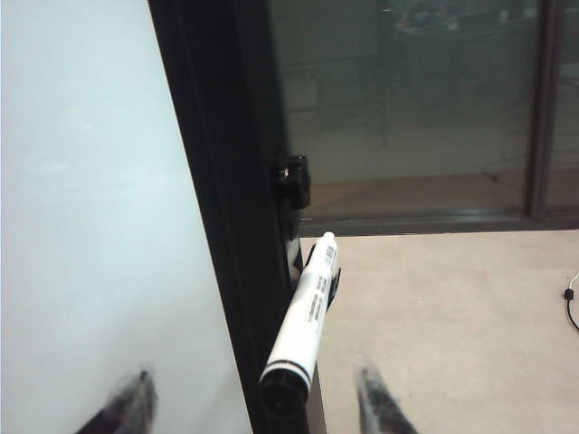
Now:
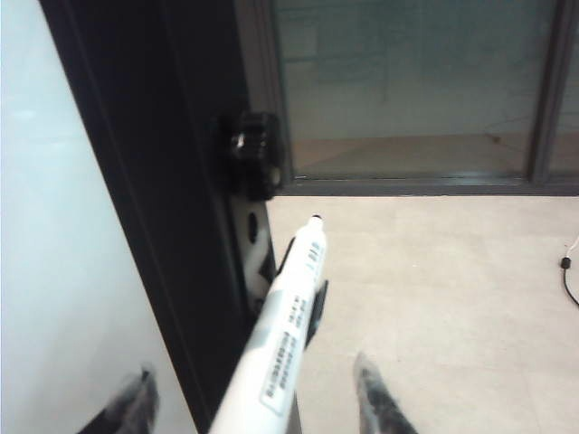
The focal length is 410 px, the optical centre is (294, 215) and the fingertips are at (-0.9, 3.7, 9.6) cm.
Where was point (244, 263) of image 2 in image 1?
[287, 253]
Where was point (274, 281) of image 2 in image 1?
[304, 269]
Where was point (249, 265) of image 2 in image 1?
[289, 256]
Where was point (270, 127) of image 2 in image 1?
[303, 164]
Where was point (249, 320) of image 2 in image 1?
[290, 291]
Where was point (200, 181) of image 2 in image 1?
[263, 197]
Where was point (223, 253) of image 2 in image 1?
[276, 244]
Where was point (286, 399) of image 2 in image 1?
[318, 327]
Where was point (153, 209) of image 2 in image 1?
[233, 215]
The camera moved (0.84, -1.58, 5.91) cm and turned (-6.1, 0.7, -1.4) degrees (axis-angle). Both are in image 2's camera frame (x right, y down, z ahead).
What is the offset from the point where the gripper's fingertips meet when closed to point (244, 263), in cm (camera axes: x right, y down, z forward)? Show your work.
Match in image 1: (287, 253)
Lens distortion: small
Without the rotation = (287, 253) rotated by (6.1, -0.7, 1.4) degrees = (282, 209)
Disparity in y = 209 - 263 = -54 px
Pixels from centre = 209 - 215 = -6 px
Depth = (focal length * move down - pixels from centre * move ahead) / disparity = (410 * (-1.58) - (-6) * 5.91) / (-54) = (-647.8 - (-35.46)) / (-54) = -612.34 / (-54) = 11.3 cm
Right of the camera = (x - centre x) * depth / focal length = (244 - 294) * 11.3 / 410 = -1.4 cm
Down from the camera = (y - centre y) * depth / focal length = (263 - 215) * 11.3 / 410 = 1.3 cm
Offset = (right, down, depth) - fingertips = (-1.4, 1.3, 11.3) - (-0.9, 3.7, 9.6) = (-0.5, -2.4, 1.7) cm
Between the fingers? no
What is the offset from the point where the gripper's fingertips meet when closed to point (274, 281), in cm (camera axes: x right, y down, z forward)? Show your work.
Match in image 1: (304, 269)
Lens distortion: small
Without the rotation = (304, 269) rotated by (6.1, -0.7, 1.4) degrees = (298, 225)
Disparity in y = 225 - 281 = -56 px
Pixels from centre = 225 - 215 = 10 px
Depth = (focal length * move down - pixels from centre * move ahead) / disparity = (410 * (-1.58) - 10 * 5.91) / (-56) = (-647.8 - 59.1) / (-56) = -706.9 / (-56) = 12.6 cm
Right of the camera = (x - centre x) * depth / focal length = (274 - 294) * 12.6 / 410 = -0.6 cm
Down from the camera = (y - centre y) * depth / focal length = (281 - 215) * 12.6 / 410 = 2.0 cm
Offset = (right, down, depth) - fingertips = (-0.6, 2.0, 12.6) - (-0.9, 3.7, 9.6) = (0.3, -1.7, 3.0) cm
Between the fingers? no
